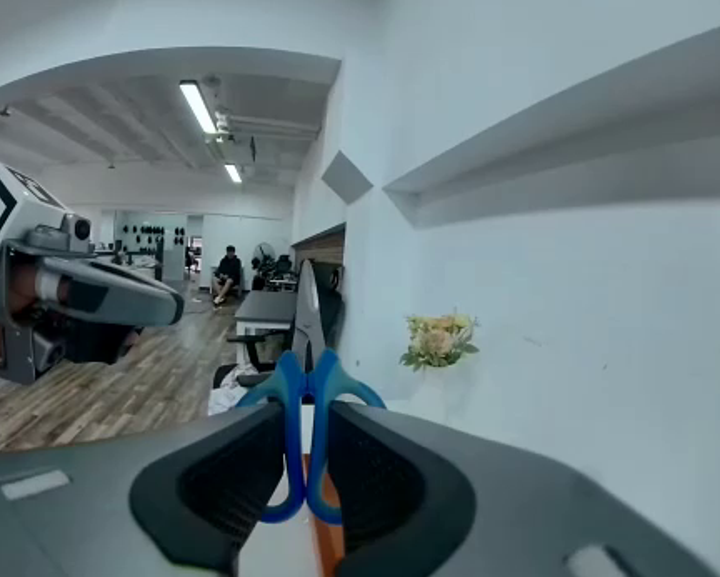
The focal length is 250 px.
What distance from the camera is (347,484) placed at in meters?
0.089

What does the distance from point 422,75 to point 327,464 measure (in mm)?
957

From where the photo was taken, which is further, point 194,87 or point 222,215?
point 222,215

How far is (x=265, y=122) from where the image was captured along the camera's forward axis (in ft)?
8.604

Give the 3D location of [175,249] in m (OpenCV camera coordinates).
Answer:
(-3.496, -0.761, 3.962)

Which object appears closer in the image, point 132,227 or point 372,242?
point 372,242

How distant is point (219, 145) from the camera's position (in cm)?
308.7

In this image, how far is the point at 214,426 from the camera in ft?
0.242

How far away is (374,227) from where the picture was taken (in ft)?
3.239

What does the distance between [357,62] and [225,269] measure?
164.90 inches

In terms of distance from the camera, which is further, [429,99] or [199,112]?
[199,112]

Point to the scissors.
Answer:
(302, 392)

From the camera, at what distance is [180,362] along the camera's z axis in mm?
2076

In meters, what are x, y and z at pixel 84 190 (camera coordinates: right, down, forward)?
(-5.556, -2.060, 3.052)

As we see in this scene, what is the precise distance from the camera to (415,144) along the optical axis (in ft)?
2.401

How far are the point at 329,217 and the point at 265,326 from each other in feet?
3.372

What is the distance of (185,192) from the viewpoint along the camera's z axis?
12.765ft

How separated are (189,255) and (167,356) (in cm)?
266.7
